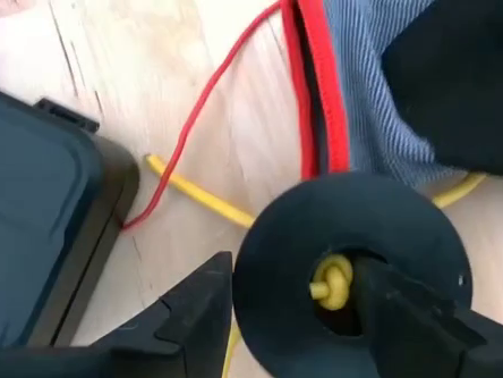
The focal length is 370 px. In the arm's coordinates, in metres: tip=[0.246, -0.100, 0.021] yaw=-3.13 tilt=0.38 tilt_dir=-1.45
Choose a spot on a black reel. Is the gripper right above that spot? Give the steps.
Black reel: pixel (351, 283)
Going straight down, the gripper lands at: (296, 268)
Gap right in the image ≈ 0.015 m
Gap up in the image ≈ -0.003 m
Image right, in the arm's axes = (cos(yaw), sin(yaw)) = (cos(-3.13), sin(-3.13)) = (-1.000, -0.012)
Image up, in the arm's axes = (-sin(yaw), cos(yaw)) = (0.012, -1.000)
Move = gap right × image right + gap up × image up = 0.015 × (-1.000, -0.012) + (-0.003) × (0.012, -1.000) = (-0.015, 0.003) m
Goal = tip + move = (0.246, -0.100) + (-0.015, 0.003) = (0.231, -0.097) m
Distance to move = √((-0.015)² + 0.003²) = 0.015 m
Lined up (within 0.02 m)? 0.015 < 0.02, so yes
